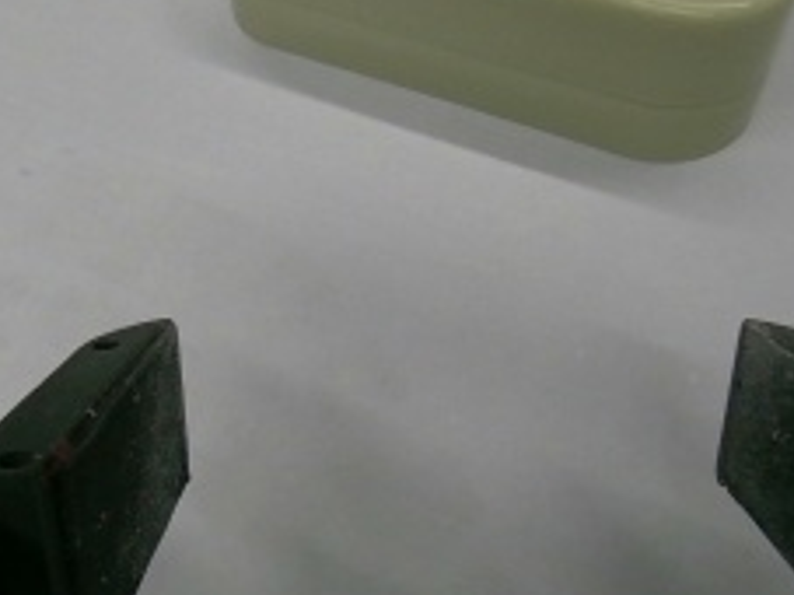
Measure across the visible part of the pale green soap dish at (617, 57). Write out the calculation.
Physical span ≈ 10.7 cm
Edge pixels: (260, 40), (774, 40)
Span in the image = 774 - 260 = 514 px
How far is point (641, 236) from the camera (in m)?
0.144
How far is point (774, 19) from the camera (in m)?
0.132
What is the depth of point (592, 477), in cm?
12.1
